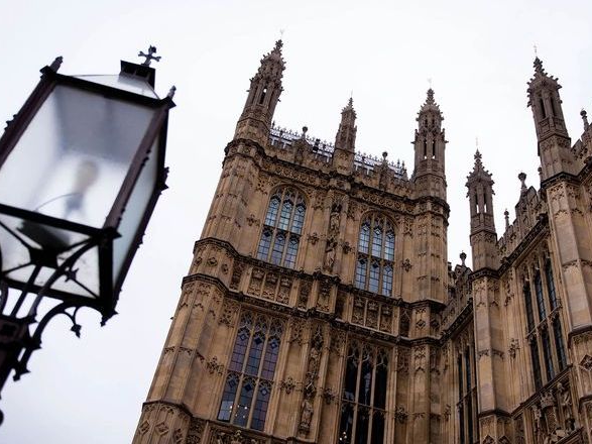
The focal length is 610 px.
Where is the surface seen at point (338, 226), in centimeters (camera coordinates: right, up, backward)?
(180, -19, -2601)

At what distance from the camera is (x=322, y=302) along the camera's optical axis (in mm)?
23269

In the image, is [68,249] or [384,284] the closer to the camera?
[68,249]

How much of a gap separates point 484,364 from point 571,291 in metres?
3.99

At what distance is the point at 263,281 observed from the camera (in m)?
23.4

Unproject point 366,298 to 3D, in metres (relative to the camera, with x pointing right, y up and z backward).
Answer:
(2.80, -3.02, -24.30)

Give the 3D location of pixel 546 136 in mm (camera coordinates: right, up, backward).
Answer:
(7303, 2488, -17831)

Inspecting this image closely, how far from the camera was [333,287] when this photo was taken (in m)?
23.7

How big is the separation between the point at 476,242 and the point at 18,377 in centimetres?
1815

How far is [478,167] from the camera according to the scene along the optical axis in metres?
22.8

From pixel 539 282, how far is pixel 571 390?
422cm

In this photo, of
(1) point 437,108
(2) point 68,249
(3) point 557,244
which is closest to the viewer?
(2) point 68,249

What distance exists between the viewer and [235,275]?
23.1m

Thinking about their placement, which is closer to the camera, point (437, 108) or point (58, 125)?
point (58, 125)

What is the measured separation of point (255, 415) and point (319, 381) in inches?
95.0

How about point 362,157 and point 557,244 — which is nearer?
point 557,244

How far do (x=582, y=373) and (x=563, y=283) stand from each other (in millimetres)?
2483

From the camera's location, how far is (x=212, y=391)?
19902 mm

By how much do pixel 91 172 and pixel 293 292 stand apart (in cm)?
1998

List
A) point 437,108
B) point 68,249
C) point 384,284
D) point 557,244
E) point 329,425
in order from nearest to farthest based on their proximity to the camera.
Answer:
point 68,249 → point 557,244 → point 329,425 → point 384,284 → point 437,108

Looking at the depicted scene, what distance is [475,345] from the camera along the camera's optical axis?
1848 centimetres

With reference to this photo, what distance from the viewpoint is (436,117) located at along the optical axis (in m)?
31.8

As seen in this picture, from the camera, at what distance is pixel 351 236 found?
87.1 feet
